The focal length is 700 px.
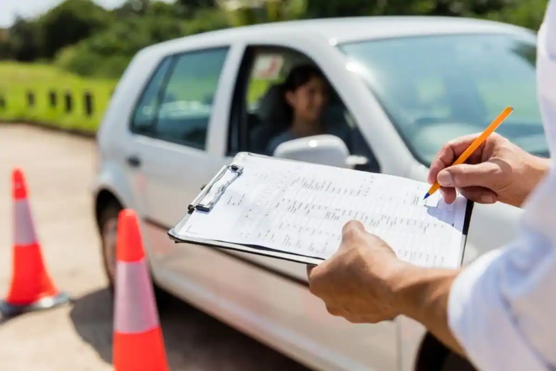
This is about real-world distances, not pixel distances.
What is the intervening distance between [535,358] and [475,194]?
0.69 m

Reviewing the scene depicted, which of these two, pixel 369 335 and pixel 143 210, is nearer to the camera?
pixel 369 335

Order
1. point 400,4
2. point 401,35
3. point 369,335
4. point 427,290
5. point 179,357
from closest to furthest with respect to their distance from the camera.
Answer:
point 427,290 → point 369,335 → point 401,35 → point 179,357 → point 400,4

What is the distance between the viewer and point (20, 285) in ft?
14.6

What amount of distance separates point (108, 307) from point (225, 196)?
323 cm

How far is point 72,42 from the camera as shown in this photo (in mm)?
52250

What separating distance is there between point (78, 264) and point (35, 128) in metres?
12.7

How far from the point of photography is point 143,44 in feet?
117

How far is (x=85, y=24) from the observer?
172 ft

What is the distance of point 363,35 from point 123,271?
1.46 metres

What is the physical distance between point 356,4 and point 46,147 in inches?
555

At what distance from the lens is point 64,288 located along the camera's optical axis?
4.89 metres

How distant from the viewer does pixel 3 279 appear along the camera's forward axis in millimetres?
5066

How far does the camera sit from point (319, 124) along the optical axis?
314 cm

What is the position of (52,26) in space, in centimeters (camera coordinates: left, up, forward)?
(1688, 1192, 5206)

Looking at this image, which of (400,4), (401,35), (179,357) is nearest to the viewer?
(401,35)

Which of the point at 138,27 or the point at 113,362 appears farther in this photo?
the point at 138,27

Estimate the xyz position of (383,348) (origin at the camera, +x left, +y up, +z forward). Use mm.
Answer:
(-369, -571, 2436)

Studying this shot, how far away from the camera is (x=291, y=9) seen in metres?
22.9

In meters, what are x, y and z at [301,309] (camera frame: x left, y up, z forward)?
(-0.09, -0.50, 2.80)

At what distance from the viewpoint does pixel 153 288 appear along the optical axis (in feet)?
13.6

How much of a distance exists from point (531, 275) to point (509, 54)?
2565mm

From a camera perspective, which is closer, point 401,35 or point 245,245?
point 245,245
